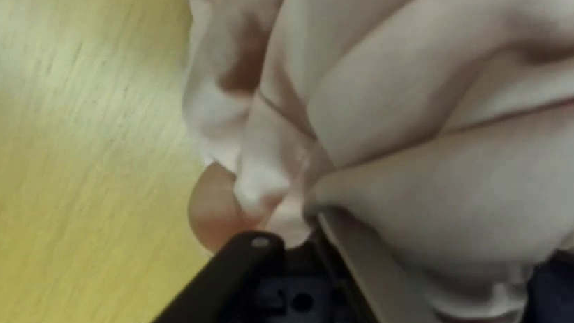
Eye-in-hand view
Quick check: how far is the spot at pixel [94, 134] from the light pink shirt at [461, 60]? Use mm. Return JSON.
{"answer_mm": 174}
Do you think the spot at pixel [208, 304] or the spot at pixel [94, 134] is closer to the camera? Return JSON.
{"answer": "spot at pixel [208, 304]"}
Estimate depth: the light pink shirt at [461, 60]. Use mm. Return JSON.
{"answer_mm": 117}
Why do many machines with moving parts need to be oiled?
Oil reduces friction between the parts, so they run smoothly and wear out more slowly.
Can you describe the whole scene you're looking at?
A crumpled, light pink piece of cloth lies on a yellowish surface that looks like wood. My dark gripper reaches in from the bottom of the view, right up against the folds. The picture is a little blurry.
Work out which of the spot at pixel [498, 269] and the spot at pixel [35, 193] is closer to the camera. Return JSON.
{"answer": "spot at pixel [498, 269]"}
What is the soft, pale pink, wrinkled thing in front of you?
A piece of fabric
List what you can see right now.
Pink cloth, yellowish surface, dark gripper
